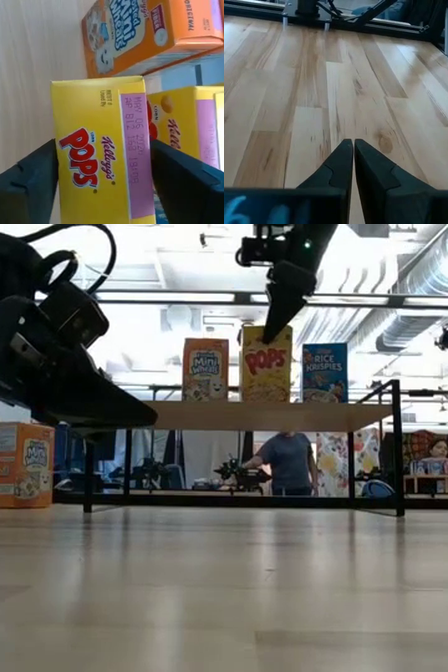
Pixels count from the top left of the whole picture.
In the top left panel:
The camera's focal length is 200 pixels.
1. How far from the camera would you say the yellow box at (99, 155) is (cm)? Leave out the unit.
8.6
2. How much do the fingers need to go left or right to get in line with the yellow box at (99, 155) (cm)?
left 0.5
